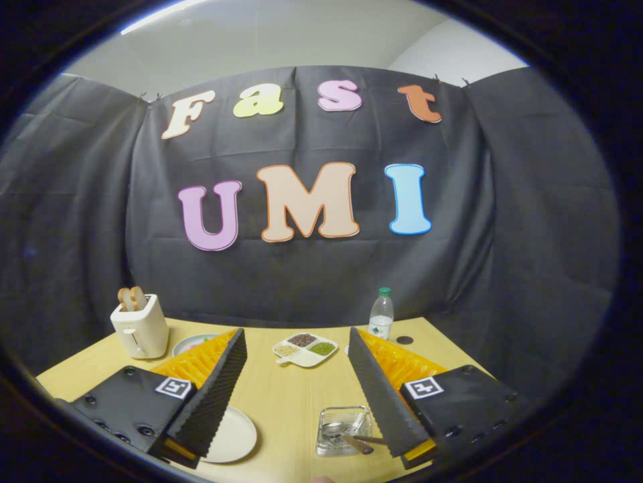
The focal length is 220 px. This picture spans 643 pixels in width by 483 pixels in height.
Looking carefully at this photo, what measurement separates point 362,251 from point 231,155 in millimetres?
655

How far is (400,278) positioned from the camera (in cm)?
77.1

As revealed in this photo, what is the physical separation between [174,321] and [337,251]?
73.8 cm

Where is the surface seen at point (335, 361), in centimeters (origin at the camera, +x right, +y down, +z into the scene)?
(4.5, 36.1, 50.0)

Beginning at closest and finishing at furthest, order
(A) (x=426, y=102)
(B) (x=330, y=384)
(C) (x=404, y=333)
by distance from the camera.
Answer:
(B) (x=330, y=384), (C) (x=404, y=333), (A) (x=426, y=102)

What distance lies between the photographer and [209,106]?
2.406 feet

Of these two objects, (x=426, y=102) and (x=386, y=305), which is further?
(x=426, y=102)

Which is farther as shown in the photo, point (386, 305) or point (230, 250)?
point (230, 250)

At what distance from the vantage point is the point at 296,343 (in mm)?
590

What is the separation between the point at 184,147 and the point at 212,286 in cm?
71.0

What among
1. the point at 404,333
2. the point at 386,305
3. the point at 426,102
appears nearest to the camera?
the point at 386,305

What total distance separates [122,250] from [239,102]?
96.9 cm

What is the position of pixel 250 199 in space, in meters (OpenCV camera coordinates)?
(-0.259, -0.179, 0.764)

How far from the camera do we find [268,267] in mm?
781

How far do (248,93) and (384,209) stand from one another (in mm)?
843

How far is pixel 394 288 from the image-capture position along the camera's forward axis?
2.537 ft

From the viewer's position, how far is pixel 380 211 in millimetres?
765

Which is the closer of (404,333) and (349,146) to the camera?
(404,333)

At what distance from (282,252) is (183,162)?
630 millimetres

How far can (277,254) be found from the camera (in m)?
0.778

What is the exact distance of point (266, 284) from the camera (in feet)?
2.580

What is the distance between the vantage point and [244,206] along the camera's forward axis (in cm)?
76.6

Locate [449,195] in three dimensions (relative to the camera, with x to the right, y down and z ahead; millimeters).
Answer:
(507, -211, 747)
